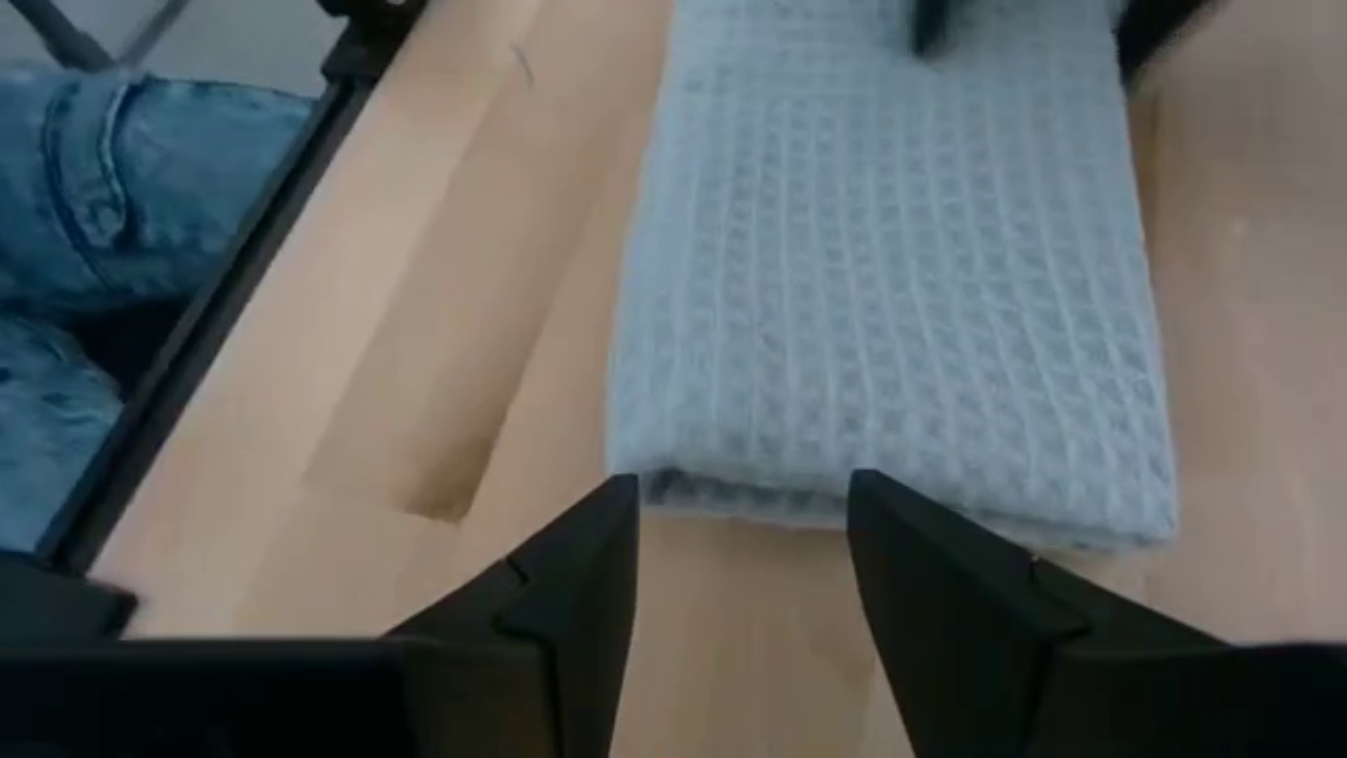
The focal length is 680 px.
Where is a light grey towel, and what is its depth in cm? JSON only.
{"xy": [887, 312], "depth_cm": 14.8}
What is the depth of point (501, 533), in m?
0.157
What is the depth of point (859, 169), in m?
0.168
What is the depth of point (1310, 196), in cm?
16.1
